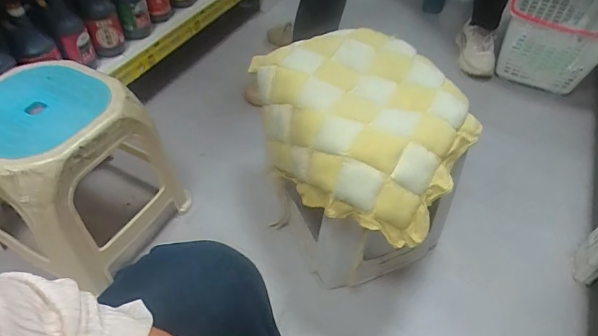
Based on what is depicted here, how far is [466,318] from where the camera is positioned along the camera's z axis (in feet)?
2.75

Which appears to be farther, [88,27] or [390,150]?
[88,27]

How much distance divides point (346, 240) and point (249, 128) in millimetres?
563

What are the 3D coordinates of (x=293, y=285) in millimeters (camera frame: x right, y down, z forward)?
(-11, 239, 846)

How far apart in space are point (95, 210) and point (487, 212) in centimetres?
93.3

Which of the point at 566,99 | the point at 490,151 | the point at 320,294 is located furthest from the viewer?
the point at 566,99

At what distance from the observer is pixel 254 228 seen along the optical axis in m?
0.96

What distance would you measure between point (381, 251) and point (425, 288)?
0.14 m

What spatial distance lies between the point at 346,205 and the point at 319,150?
0.10 meters

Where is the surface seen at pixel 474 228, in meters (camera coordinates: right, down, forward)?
(0.408, 0.140, 0.971)

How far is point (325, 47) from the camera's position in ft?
2.74

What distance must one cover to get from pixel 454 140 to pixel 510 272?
430mm

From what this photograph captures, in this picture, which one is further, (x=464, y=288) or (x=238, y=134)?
(x=238, y=134)

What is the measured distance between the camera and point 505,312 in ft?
2.82

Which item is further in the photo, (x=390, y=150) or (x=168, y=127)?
(x=168, y=127)

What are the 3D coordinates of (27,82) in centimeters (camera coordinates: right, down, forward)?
(-50.2, -15.7, 77.3)

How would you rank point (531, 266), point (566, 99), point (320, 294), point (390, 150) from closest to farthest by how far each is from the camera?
1. point (390, 150)
2. point (320, 294)
3. point (531, 266)
4. point (566, 99)

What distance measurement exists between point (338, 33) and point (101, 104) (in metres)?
0.46

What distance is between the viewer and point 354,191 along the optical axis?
2.021ft

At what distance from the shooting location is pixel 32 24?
906mm

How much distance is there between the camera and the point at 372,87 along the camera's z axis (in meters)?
0.74

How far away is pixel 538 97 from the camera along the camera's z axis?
4.275 feet

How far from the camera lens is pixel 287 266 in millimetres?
874
